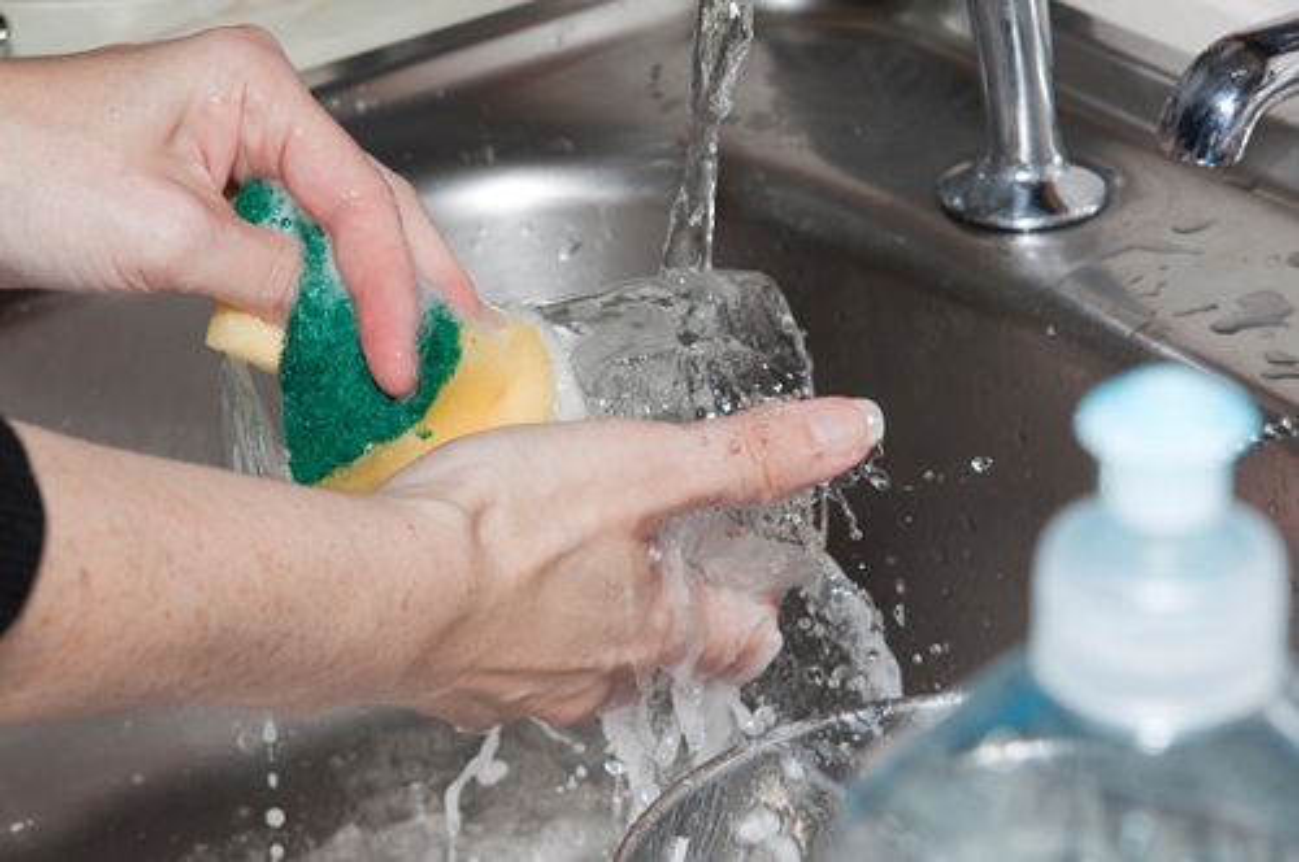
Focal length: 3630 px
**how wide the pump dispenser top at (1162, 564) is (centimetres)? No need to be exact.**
4 cm

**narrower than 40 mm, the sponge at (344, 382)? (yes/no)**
no

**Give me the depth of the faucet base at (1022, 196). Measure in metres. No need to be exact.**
1.13 m

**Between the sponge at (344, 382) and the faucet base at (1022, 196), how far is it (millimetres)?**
280 mm

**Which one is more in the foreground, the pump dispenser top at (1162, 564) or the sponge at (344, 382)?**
the pump dispenser top

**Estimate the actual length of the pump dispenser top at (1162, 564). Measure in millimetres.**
64 mm

